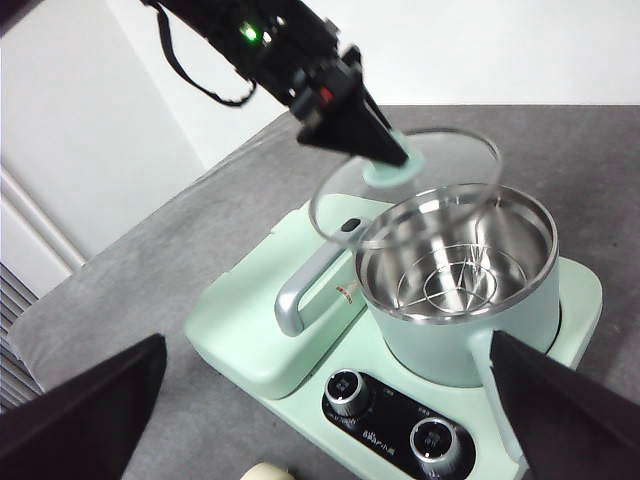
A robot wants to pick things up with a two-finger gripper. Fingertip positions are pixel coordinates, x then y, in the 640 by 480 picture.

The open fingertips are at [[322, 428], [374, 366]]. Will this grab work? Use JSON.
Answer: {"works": false, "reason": "blocked"}

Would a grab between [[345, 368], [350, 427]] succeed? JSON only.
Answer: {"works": true}

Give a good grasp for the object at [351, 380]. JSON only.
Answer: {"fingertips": [[344, 359], [347, 441]]}

